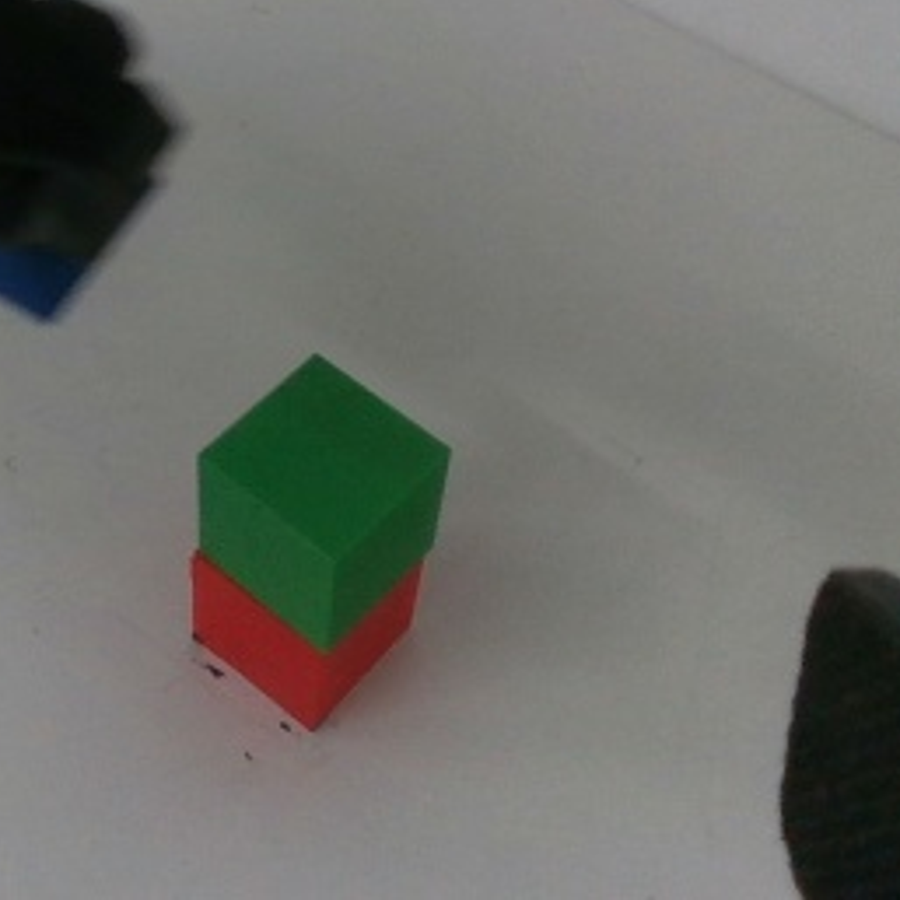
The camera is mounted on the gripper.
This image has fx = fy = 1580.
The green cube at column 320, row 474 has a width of 6.6 centimeters.
